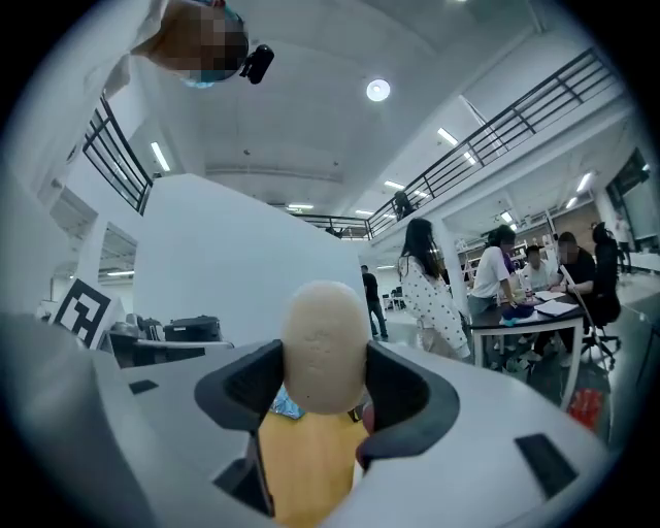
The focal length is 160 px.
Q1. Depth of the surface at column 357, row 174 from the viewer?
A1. 5.24 m.

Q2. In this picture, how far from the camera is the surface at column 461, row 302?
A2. 2.51 m.

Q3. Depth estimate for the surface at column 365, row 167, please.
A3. 4.79 m.

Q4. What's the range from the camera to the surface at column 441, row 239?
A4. 2.91 m.

